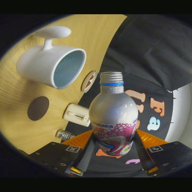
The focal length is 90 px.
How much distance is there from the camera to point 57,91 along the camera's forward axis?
296 mm

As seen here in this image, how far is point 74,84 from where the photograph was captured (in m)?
0.43

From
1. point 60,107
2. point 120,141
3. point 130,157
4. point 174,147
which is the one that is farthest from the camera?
point 130,157

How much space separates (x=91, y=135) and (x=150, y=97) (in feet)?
3.42

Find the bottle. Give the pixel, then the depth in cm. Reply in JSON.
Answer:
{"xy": [113, 112], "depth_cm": 8.8}

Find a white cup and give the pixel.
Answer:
[50,65]

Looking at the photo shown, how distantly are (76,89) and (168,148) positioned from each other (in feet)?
1.66

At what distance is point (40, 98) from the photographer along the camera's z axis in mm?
207

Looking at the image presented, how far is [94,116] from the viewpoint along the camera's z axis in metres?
0.10

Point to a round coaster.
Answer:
[89, 81]

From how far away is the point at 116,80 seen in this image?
9.4 centimetres

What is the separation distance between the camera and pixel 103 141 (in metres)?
0.11

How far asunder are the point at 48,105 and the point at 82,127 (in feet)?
1.97

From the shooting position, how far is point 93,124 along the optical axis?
105 mm

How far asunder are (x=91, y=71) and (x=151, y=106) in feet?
2.71

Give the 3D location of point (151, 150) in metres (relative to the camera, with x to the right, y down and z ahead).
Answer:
(0.052, 0.063, 0.057)

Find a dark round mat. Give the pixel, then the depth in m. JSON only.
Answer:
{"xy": [38, 108], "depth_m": 0.210}

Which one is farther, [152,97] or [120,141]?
[152,97]

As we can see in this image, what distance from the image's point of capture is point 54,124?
396 millimetres

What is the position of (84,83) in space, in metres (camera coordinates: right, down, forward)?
(-0.078, -0.091, 0.543)

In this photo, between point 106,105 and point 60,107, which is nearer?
point 106,105
